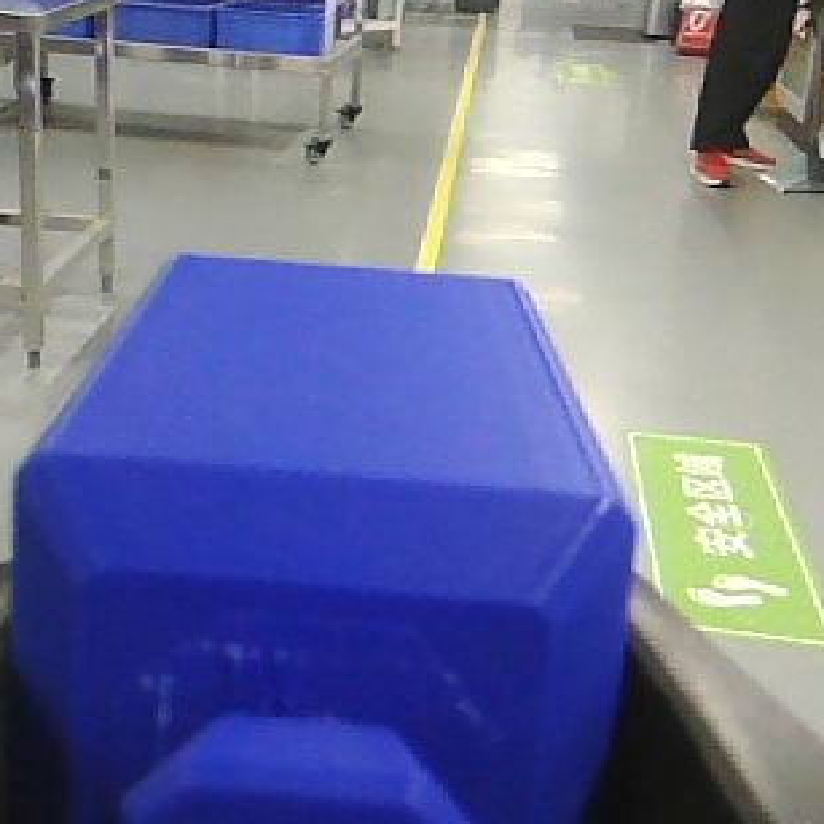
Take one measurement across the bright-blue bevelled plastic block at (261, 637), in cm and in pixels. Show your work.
Real size: about 4.4 cm
Opposite edges: (11, 632), (625, 646)
Size in pixels = sqrt((625 - 11)^2 + (646 - 632)^2) = 614 px
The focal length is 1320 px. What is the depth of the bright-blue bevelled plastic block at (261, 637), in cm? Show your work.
Distance from the camera = focal length * real size / size in pixels = 1320 * 4.4 / 614 = 9.5 cm
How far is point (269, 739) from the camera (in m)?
0.085
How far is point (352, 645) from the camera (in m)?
0.086
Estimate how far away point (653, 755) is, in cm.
9.4
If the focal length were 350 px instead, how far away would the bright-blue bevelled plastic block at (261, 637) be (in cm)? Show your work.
Distance from the camera = focal length * real size / size in pixels = 350 * 4.4 / 614 = 2.5 cm
